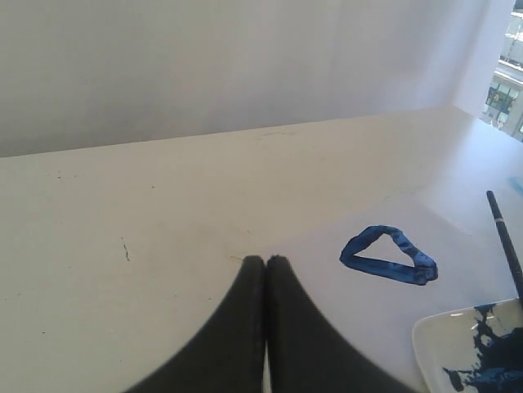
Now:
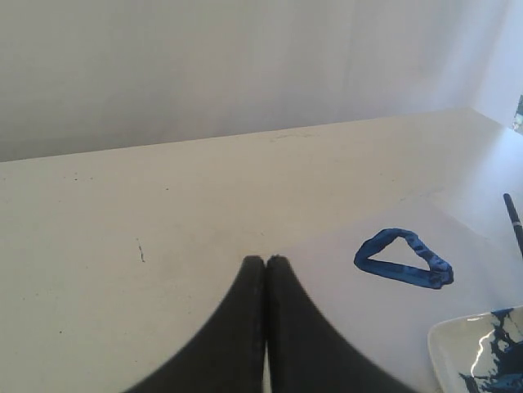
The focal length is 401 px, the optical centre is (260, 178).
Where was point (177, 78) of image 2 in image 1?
[163, 75]
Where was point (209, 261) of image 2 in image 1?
[196, 260]
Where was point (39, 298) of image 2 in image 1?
[22, 299]
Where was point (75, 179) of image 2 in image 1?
[58, 178]
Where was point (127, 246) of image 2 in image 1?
[111, 245]
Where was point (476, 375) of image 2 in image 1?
[459, 369]
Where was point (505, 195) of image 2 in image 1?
[488, 192]
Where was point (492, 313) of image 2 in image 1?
[475, 309]
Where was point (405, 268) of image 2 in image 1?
[390, 264]
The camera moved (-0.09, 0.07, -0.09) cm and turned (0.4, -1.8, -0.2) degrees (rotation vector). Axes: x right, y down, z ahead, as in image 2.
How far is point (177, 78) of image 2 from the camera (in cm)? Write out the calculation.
In image 1: (163, 75)
Lens distortion: small
Corrected for the turn = (163, 75) rotated by (-0.4, 1.8, 0.2) degrees = (177, 78)
Disparity in x = 177 - 177 = 0 px, too small to triangulate
Depth by eye ≈ 67.8 cm
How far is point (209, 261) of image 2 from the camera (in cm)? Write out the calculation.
In image 1: (196, 260)
Lens distortion: small
Corrected for the turn = (196, 260) rotated by (-0.4, 1.8, 0.2) degrees = (208, 262)
Disparity in x = 208 - 209 = -1 px, too small to triangulate
Depth by eye ≈ 45.3 cm
